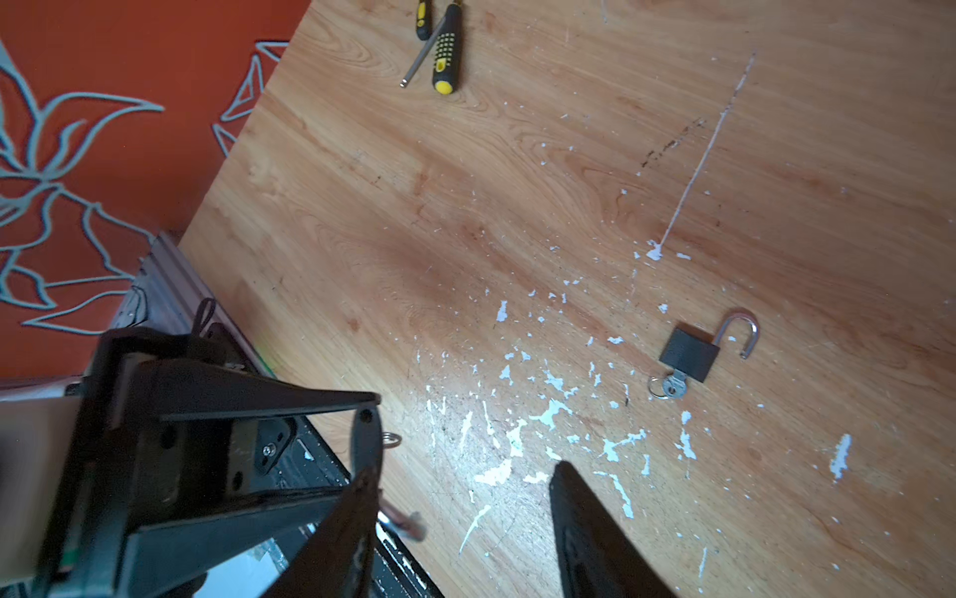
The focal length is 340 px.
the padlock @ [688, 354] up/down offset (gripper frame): Down by 7.0 centimeters.
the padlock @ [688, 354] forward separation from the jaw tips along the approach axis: 14.5 centimeters.
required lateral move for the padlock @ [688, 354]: Right.
